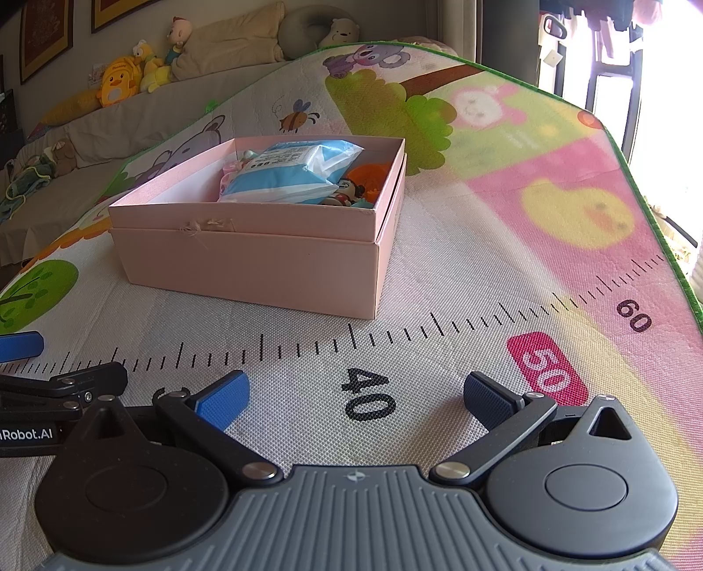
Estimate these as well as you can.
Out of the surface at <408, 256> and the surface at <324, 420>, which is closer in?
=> the surface at <324, 420>
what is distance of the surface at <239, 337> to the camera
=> 17.7cm
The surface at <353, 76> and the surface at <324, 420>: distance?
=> 53.5cm
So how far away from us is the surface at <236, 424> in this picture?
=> 13.4cm
